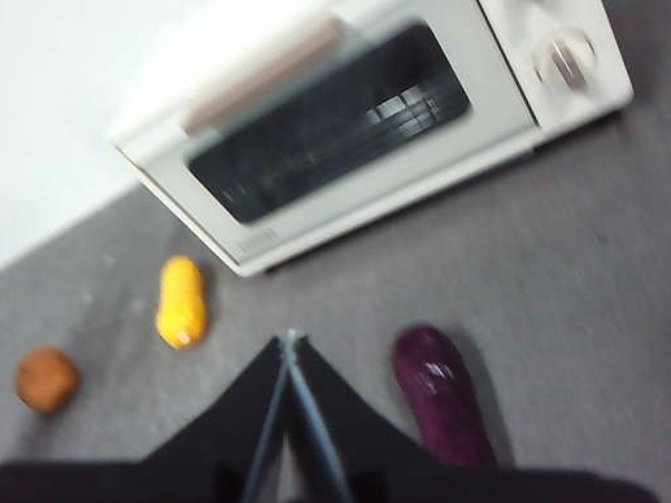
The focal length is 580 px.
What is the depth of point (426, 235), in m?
0.483
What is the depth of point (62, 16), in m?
0.827
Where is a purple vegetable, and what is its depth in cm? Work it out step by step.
Location: (441, 396)
Edge pixels: (412, 413), (474, 386)
Size in the image = sqrt((474 - 412)**2 + (413 - 386)**2) = 68 px
Real size ~ 4.0 cm
Distance from the camera = focal length * real size / size in the image = 580 * 4.0 / 68 = 34.1 cm
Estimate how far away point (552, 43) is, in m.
0.387
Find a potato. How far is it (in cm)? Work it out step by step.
Location: (47, 379)
Edge pixels: (23, 357), (68, 401)
Size in the image = sqrt((68 - 23)**2 + (401 - 357)**2) = 63 px
Real size ~ 6.9 cm
Distance from the camera = focal length * real size / size in the image = 580 * 6.9 / 63 = 63.5 cm
